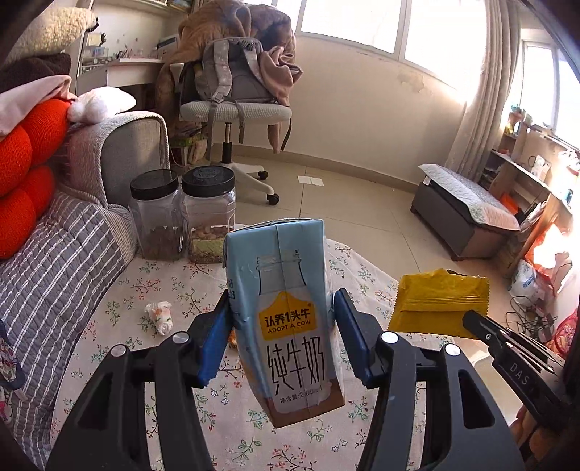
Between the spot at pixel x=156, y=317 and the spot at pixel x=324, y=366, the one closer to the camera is the spot at pixel x=324, y=366.
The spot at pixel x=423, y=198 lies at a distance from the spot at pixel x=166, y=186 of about 56.7 inches.
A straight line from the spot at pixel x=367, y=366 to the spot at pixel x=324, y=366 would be 1.8 inches long.
